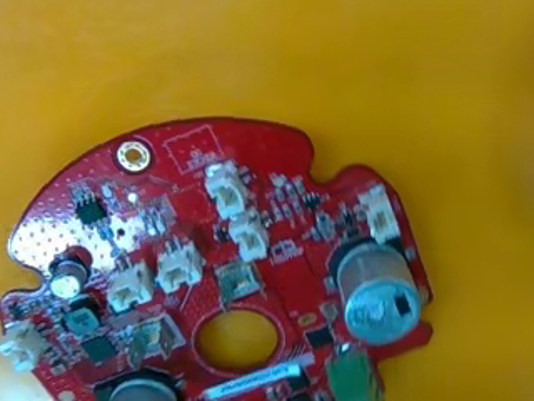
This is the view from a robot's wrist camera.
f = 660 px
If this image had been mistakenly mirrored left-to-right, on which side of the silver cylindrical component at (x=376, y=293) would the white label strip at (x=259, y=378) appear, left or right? right
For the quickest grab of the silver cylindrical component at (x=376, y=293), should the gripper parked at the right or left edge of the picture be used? right
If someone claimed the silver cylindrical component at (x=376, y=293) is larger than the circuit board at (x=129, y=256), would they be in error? yes
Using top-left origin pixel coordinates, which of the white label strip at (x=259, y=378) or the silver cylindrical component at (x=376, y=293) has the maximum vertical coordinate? the white label strip
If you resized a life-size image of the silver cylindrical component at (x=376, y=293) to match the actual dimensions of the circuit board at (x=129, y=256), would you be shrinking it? no
